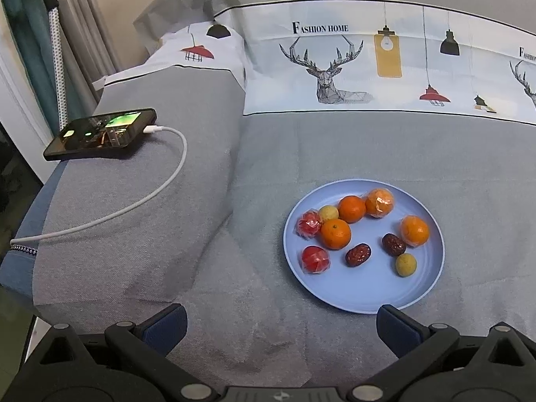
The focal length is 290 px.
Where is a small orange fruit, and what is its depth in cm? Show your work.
Pixel: (334, 231)
Opposite edges: (331, 220), (341, 248)
Apparent size = √((341 - 331)² + (248 - 220)²) = 30 px
True size ≈ 3.6 cm
Distance = focal length · true size / apparent size = 290 · 3.6 / 30 = 34.8 cm
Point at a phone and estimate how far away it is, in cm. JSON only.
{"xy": [103, 136], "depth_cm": 27.4}
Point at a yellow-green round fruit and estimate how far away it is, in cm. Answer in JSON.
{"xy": [404, 263], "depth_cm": 31.6}
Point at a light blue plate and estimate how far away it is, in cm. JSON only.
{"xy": [361, 290], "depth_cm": 32.1}
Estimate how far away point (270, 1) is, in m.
0.490
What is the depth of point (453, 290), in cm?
30.7
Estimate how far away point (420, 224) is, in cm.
33.5
